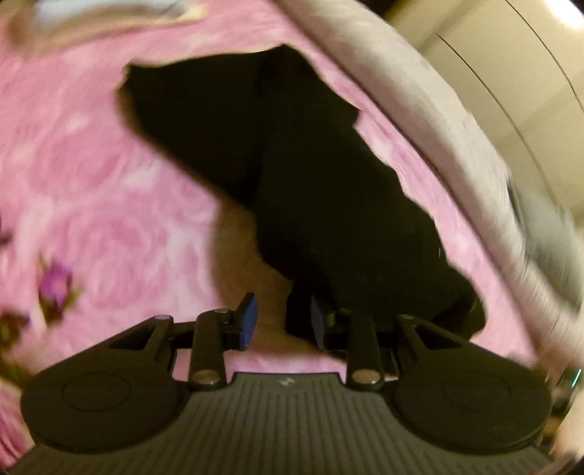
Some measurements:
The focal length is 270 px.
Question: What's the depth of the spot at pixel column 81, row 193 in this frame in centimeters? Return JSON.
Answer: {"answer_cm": 18.1}

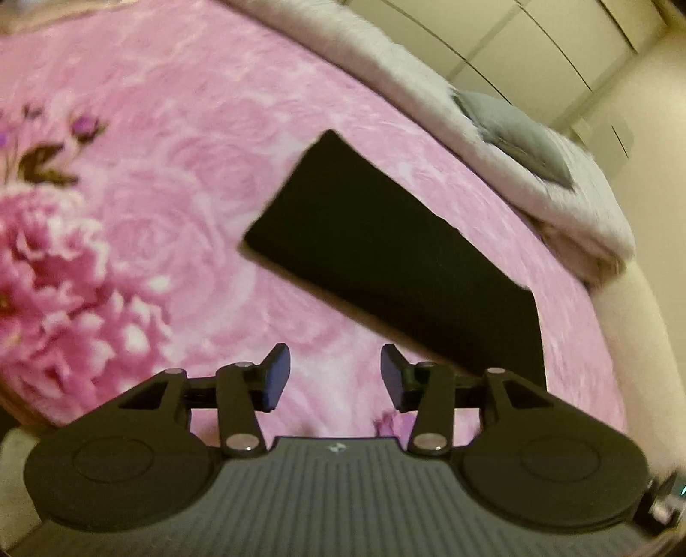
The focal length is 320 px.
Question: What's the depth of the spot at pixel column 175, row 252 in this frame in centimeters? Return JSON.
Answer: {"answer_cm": 20.7}

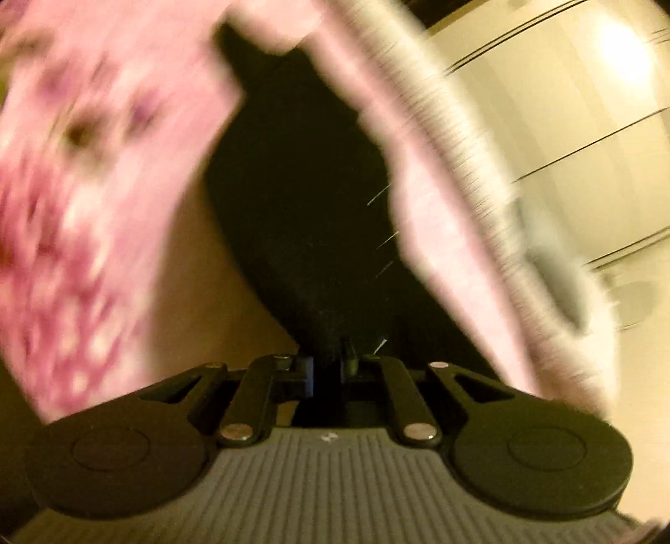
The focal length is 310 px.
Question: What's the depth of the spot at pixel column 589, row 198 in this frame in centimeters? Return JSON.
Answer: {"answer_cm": 167.1}

